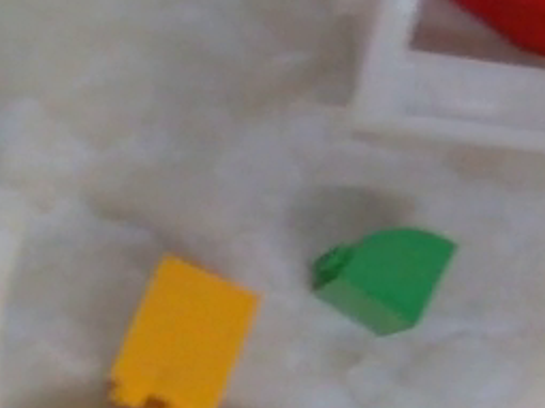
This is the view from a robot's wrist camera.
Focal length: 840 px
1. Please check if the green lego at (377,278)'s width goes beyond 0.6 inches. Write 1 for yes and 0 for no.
1
